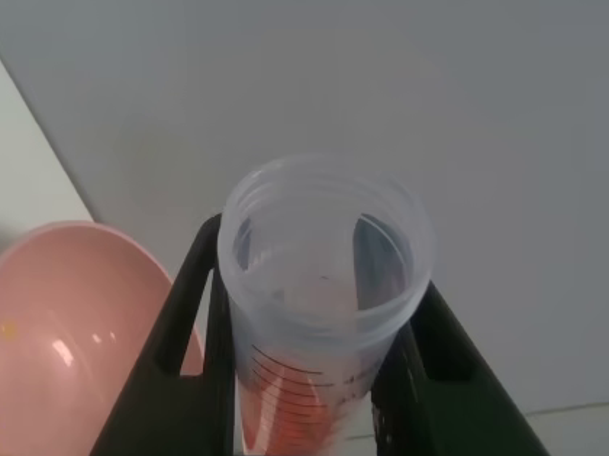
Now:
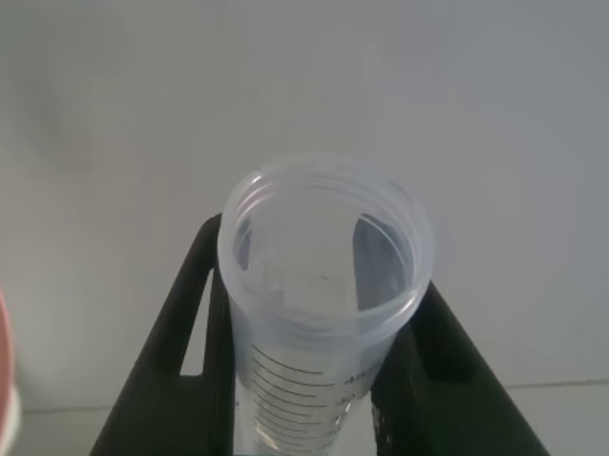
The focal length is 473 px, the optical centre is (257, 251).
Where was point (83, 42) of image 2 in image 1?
[228, 91]
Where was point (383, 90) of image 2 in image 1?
[509, 54]
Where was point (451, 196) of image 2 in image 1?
out of view
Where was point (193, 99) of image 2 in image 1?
[325, 113]
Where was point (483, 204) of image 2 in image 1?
out of view
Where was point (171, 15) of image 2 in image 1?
[294, 46]
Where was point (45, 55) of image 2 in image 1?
[201, 110]
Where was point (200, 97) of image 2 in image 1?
[331, 110]
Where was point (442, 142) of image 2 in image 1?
[593, 88]
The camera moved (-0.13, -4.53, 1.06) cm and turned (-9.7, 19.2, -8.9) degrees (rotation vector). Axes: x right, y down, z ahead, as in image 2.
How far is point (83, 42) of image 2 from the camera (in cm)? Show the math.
Match in image 1: (228, 91)
Lens distortion: small
Without the rotation = (228, 91) rotated by (9.7, -19.2, 8.9) degrees = (87, -38)
Parallax in y = -38 - 42 = -80 px
Pixels from centre = -38 - 251 = -289 px
Depth = (focal length * move down - pixels from centre * move ahead) / parallax = (473 * (-4.53) - (-289) * 1.06) / (-80) = (-2142.69 - (-306.34)) / (-80) = -1836.35 / (-80) = 23.0 cm
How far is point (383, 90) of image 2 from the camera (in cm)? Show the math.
Match in image 1: (509, 54)
Lens distortion: small
Without the rotation = (509, 54) rotated by (9.7, -19.2, 8.9) degrees = (373, 13)
Parallax in y = 13 - 90 = -77 px
Pixels from centre = 13 - 251 = -238 px
Depth = (focal length * move down - pixels from centre * move ahead) / parallax = (473 * (-4.53) - (-238) * 1.06) / (-77) = (-2142.69 - (-252.28)) / (-77) = -1890.41 / (-77) = 24.6 cm
